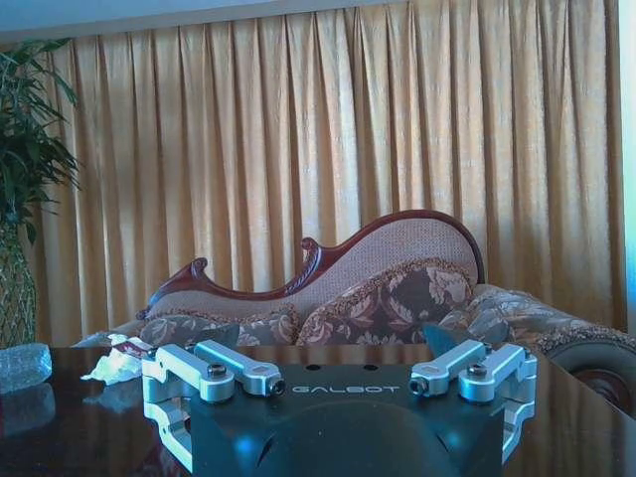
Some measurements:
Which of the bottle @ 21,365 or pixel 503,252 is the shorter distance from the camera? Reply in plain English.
From the camera's viewpoint, the closer of the bottle @ 21,365 and pixel 503,252 is the bottle @ 21,365.
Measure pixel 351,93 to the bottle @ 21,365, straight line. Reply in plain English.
The actual distance between pixel 351,93 and the bottle @ 21,365 is close to 2.18 metres.
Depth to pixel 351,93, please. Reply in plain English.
Pixel 351,93 lies at roughly 2.34 metres from the camera.
